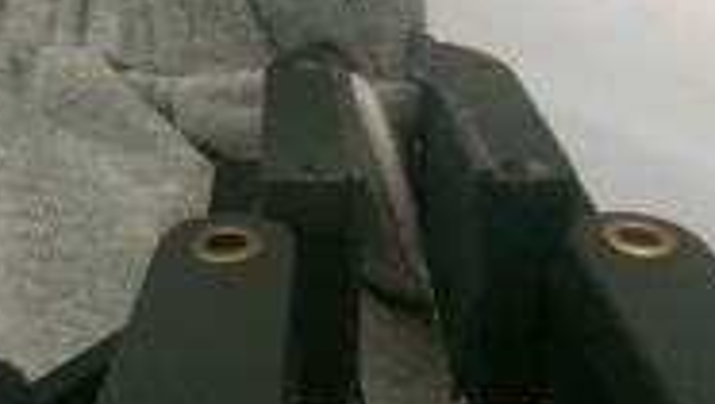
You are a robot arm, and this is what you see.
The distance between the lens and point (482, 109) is 0.093 metres.
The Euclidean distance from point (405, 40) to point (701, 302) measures 0.061 metres.
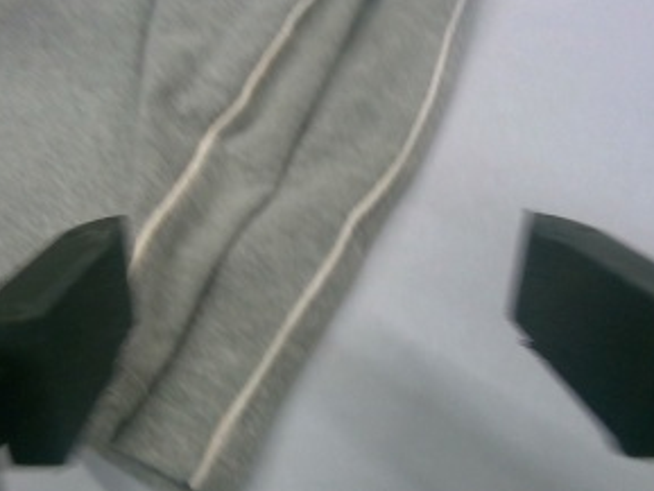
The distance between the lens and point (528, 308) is 0.097 metres.
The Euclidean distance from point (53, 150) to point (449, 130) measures 0.149 metres.
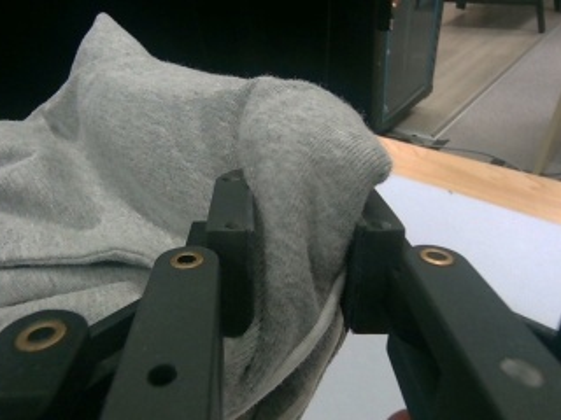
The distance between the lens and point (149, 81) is 0.143 metres.
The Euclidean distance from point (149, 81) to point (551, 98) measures 2.386 metres.
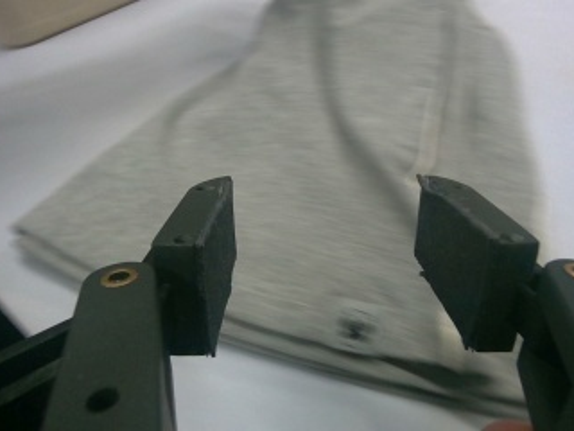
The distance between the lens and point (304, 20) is 0.373 metres.
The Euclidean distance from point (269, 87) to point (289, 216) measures 0.136 metres.
